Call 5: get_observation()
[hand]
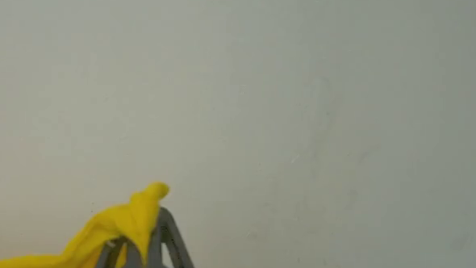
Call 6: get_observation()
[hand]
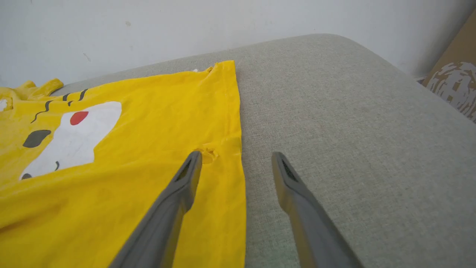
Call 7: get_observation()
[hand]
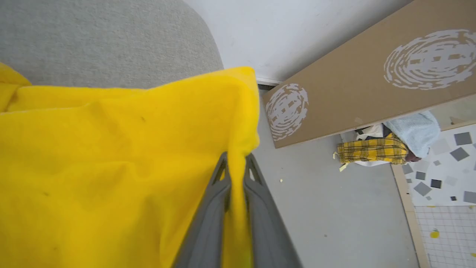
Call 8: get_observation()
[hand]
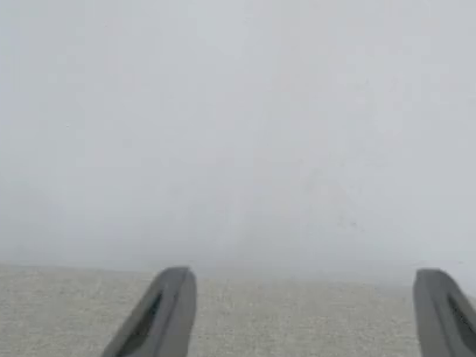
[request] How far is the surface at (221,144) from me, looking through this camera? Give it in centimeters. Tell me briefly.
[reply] Looks like 46.6 centimetres.
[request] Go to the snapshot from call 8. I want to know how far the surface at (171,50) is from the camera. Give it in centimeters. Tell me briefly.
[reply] 42.8 centimetres from the camera.
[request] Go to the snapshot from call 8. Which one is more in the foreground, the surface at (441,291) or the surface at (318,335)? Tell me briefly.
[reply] It looks like the surface at (441,291) is nearer.
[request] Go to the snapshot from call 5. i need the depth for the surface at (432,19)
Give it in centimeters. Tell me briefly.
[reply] It's roughly 27.2 centimetres from the lens.
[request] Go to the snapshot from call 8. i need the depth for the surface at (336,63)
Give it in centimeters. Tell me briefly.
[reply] Its depth is about 43.6 centimetres.
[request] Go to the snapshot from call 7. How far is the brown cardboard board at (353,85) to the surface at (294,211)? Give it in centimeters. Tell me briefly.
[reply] I'd say 49.9 centimetres.
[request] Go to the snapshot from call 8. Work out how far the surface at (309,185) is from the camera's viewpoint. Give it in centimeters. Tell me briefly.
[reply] Estimated at 48.8 centimetres.
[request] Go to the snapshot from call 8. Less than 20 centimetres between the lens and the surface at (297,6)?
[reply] No
